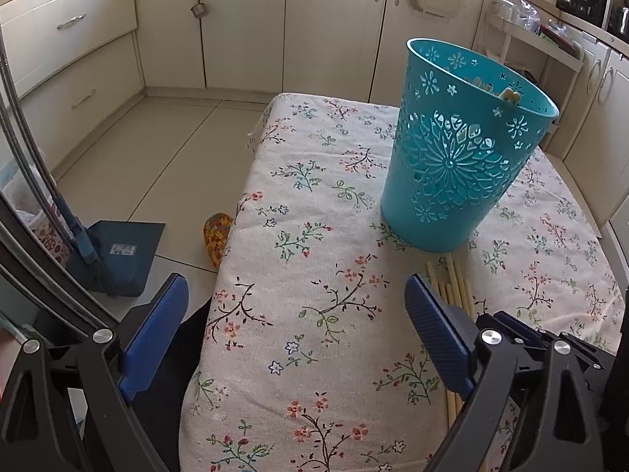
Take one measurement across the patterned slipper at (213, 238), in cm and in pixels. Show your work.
Real size ≈ 11.1 cm
Opposite edges: (208, 256), (221, 212)
Apparent size = √((221 - 208)² + (256 - 212)²) = 46 px
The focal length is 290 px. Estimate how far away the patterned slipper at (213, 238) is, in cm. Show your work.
Depth = focal length · real size / apparent size = 290 · 11.1 / 46 = 70.0 cm
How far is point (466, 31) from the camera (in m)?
0.798
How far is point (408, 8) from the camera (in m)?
0.811
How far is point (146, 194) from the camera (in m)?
0.857
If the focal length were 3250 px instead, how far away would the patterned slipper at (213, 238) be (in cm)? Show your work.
Depth = focal length · real size / apparent size = 3250 · 11.1 / 46 = 784.2 cm
